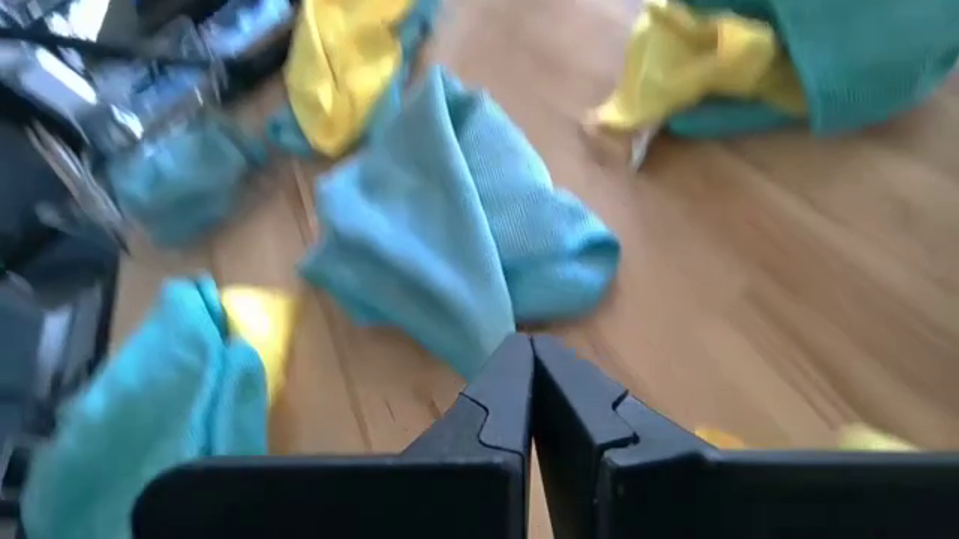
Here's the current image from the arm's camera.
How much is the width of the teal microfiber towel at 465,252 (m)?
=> 0.139 m
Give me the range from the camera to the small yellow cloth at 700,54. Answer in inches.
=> 10.5 in
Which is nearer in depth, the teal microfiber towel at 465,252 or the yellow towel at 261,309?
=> the teal microfiber towel
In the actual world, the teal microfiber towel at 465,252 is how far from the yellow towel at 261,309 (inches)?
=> 7.1 in
